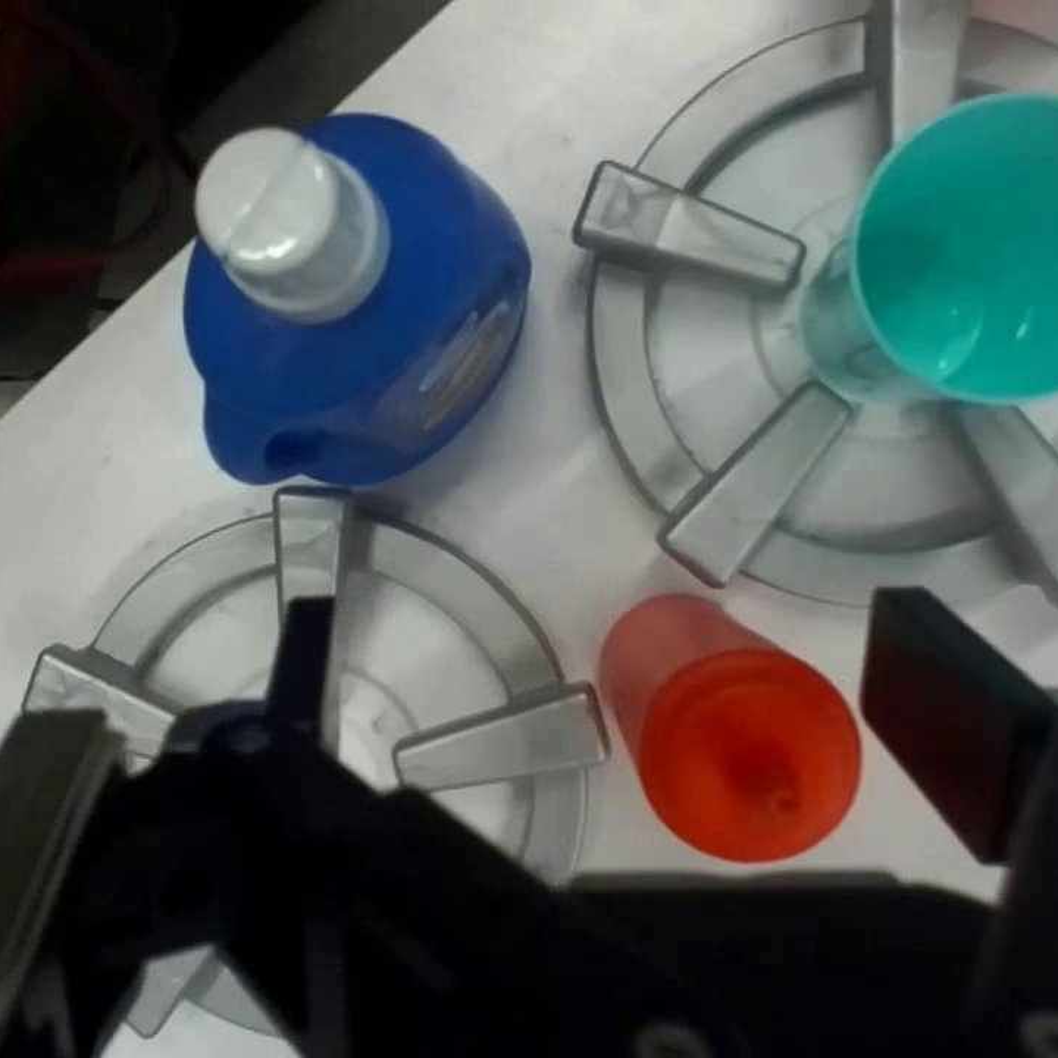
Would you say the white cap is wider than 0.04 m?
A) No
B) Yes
A

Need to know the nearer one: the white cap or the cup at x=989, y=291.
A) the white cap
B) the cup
A

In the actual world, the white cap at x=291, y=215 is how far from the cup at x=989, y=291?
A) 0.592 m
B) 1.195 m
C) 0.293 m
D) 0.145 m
D

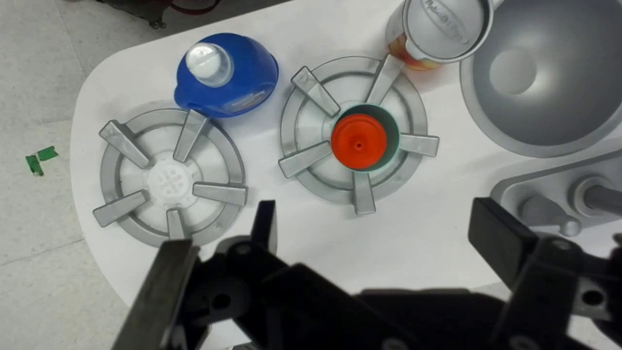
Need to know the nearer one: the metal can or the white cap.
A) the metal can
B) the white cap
B

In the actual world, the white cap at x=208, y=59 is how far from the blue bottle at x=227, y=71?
0.017 m

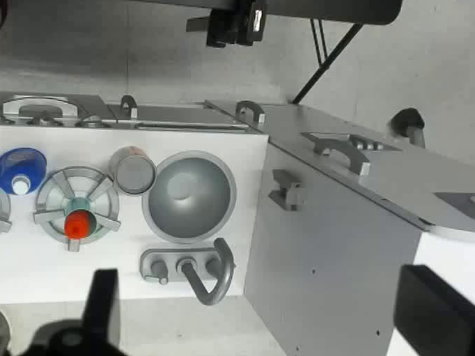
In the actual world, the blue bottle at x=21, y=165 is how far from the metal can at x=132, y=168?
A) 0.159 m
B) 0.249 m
A

